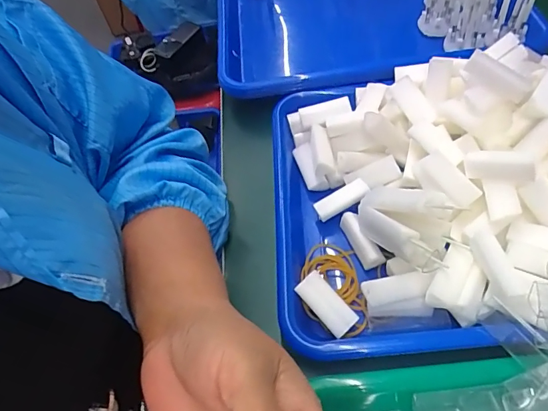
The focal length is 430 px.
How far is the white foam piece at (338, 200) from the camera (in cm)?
35.4
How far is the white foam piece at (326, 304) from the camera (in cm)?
29.9
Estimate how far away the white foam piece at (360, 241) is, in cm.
33.5
